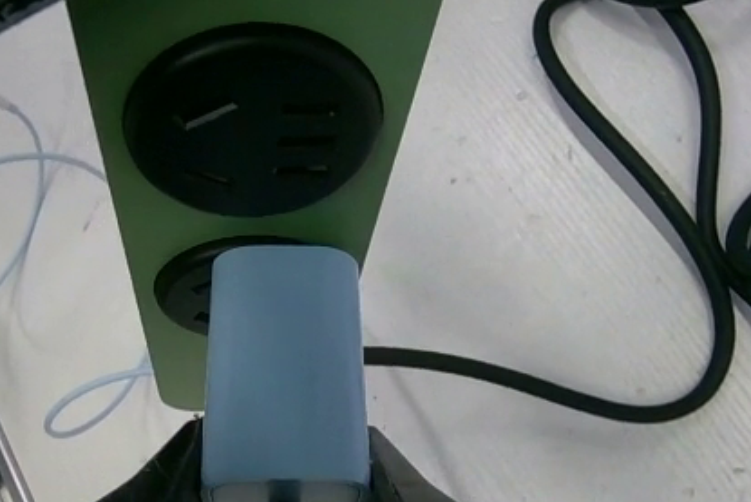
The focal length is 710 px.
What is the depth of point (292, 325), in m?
0.126
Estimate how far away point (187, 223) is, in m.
0.127
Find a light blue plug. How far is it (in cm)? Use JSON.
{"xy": [281, 390], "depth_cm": 12.1}
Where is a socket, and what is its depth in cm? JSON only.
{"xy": [257, 91], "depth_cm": 9.5}
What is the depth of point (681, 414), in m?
0.270
